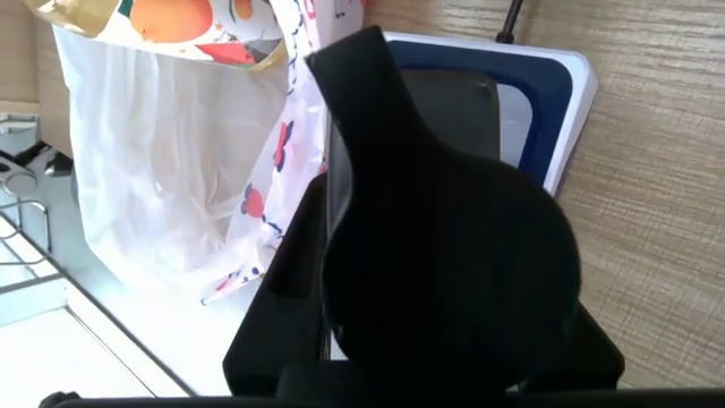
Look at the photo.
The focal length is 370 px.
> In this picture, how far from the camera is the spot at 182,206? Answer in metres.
The spot at 182,206 sits about 0.306 metres away.
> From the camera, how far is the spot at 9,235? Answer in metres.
Its depth is about 2.466 metres.
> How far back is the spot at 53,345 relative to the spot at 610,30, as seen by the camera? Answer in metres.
1.885 metres behind.
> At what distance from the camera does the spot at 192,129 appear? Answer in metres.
The spot at 192,129 sits about 0.318 metres away.
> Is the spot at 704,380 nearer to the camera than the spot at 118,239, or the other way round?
The spot at 704,380 is closer to the camera.
